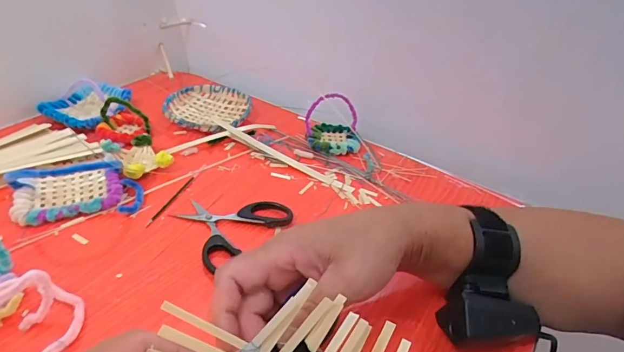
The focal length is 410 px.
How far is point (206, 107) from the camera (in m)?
0.54
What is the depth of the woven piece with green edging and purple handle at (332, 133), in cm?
50.8
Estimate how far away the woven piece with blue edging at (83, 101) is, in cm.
52.2
